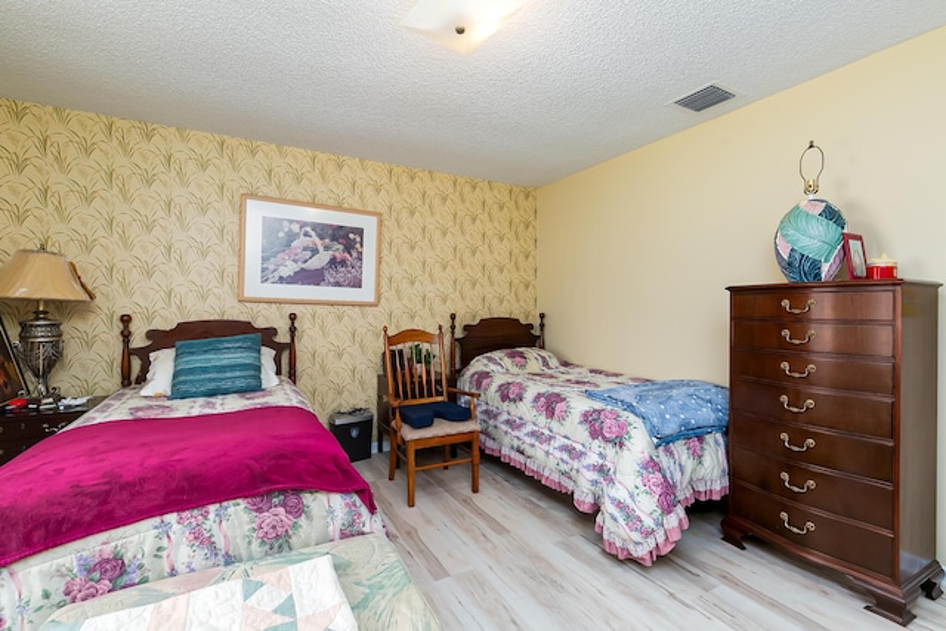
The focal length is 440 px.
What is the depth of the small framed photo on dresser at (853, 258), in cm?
211.3
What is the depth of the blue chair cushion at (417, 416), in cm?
298.6
